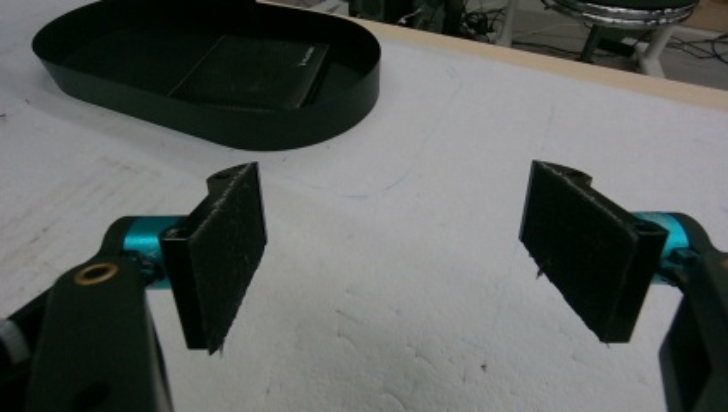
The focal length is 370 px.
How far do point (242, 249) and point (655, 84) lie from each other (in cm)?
35.9

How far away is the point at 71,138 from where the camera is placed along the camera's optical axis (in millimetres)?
258

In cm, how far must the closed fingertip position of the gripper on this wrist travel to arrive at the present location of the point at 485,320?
8.0

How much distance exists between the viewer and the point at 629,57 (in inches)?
64.45

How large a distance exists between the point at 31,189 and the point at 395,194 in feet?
0.718

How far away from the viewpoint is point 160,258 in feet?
0.261

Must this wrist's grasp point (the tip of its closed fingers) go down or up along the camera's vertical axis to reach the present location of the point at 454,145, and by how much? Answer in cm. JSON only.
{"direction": "up", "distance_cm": 4.6}

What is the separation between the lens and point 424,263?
18.3 cm

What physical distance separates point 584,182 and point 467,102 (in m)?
0.202

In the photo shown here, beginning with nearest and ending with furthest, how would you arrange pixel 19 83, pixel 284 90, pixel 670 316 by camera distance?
1. pixel 670 316
2. pixel 284 90
3. pixel 19 83

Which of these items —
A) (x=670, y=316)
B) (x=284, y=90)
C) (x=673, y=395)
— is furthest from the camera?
(x=284, y=90)

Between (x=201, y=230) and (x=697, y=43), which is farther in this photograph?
(x=697, y=43)

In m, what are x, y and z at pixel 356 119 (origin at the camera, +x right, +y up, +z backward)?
(-0.005, 0.060, -0.258)

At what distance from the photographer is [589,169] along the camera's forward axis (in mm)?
228

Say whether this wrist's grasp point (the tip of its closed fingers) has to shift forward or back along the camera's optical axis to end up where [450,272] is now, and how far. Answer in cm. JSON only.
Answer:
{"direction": "forward", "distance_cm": 6.7}

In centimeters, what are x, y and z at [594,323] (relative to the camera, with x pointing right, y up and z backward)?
(5.2, -2.6, -8.3)

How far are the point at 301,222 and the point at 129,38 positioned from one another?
30.5 cm

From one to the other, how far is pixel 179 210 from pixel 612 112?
29.8 cm

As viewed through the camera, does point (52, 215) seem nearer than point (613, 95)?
Yes

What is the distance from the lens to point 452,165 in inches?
9.11

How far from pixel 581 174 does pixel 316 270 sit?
4.83 inches

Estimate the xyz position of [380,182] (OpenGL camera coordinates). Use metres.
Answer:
(0.010, 0.013, -0.222)

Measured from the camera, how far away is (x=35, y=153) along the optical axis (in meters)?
0.247

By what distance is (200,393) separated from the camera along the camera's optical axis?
0.473 ft

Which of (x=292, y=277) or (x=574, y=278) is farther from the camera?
(x=292, y=277)

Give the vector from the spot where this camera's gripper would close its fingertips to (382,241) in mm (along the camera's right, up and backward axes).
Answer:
(1, -12, -80)

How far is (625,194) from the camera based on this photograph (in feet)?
0.697
